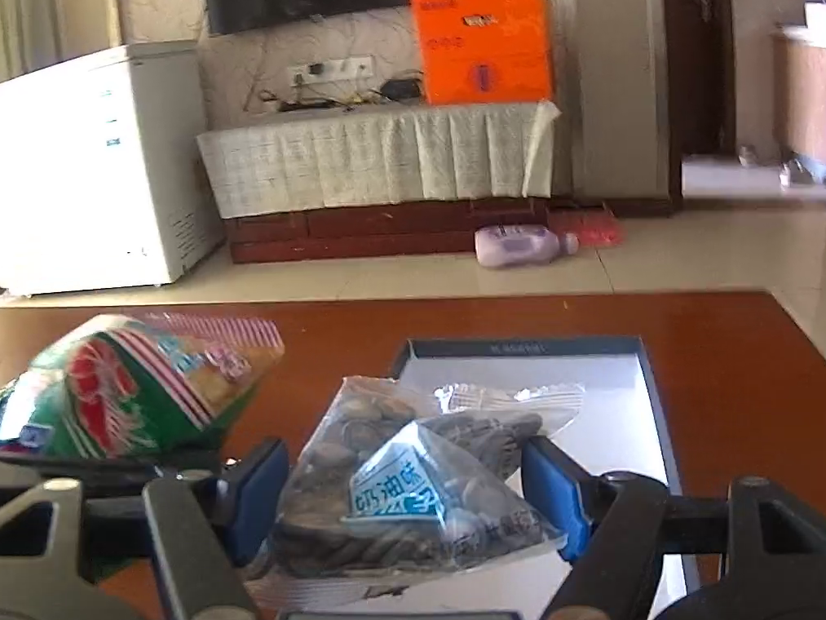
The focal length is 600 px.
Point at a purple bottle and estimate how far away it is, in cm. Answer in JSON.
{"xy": [499, 245], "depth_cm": 188.5}
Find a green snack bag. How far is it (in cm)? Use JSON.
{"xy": [123, 385], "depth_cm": 20.2}
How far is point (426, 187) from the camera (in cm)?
200.9
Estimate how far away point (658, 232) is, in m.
2.13
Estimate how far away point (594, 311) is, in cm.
54.2
